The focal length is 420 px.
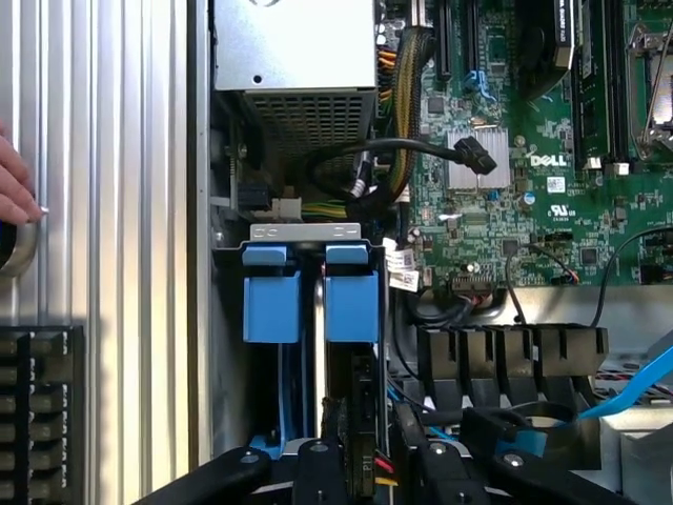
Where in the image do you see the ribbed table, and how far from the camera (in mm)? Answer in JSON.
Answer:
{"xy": [116, 158], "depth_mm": 332}

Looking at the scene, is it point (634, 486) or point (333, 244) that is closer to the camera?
point (333, 244)

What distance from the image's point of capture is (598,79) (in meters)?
0.282

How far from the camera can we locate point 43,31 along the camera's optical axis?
0.336m

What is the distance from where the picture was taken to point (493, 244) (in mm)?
305

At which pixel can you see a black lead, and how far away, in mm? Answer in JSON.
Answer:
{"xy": [421, 145], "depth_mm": 214}

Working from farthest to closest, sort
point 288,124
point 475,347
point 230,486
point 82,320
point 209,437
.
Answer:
point 82,320 > point 475,347 > point 288,124 > point 209,437 > point 230,486

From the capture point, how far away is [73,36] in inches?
13.24

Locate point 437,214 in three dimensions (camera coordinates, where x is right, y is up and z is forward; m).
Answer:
(0.076, 0.032, 0.306)

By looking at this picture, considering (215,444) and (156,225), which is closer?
(215,444)

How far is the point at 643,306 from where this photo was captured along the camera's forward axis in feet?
1.030

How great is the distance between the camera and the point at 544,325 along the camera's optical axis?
0.800 ft

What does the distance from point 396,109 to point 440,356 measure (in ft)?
0.452

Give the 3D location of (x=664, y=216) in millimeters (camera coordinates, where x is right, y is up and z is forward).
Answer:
(246, 31, 306)

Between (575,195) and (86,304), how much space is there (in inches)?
15.25

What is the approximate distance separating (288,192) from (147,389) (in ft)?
0.630

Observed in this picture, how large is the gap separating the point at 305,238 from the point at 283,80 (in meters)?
0.062

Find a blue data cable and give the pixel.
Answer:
[631,384]

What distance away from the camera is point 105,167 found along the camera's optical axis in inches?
13.06

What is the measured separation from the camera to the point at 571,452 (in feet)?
0.721
